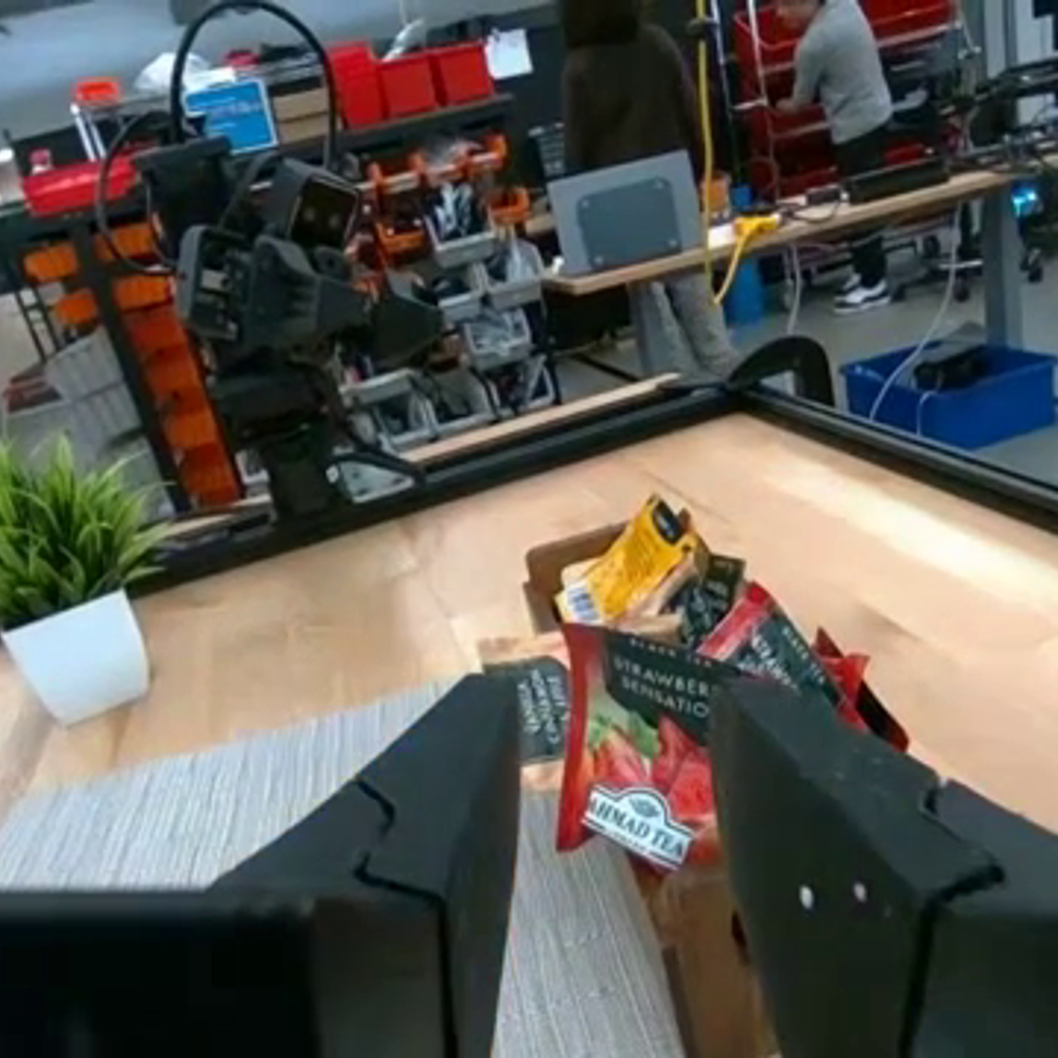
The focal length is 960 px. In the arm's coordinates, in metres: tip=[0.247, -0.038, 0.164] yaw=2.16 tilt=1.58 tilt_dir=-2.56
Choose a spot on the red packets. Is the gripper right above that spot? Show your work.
Red packets: pixel (650, 747)
Where the gripper would land: below the image
Offset right in the image ≈ 0.003 m
Offset up in the image ≈ 0.141 m
Image right, in the arm's axes = (cos(yaw), sin(yaw)) = (cos(2.16), sin(2.16)) = (-0.556, 0.831)
Image up, in the arm's axes = (-sin(yaw), cos(yaw)) = (-0.831, -0.556)
Move = offset right · image right + offset up · image up = 0.003 · (-0.556, 0.831) + 0.141 · (-0.831, -0.556) = (-0.119, -0.076) m
Goal = tip + move = (0.247, -0.038) + (-0.119, -0.076) = (0.128, -0.114) m
Length of the move = √((-0.119)² + (-0.076)²) = 0.141 m
Lined up (within 0.02 m)? 0.141 ≥ 0.02, so no
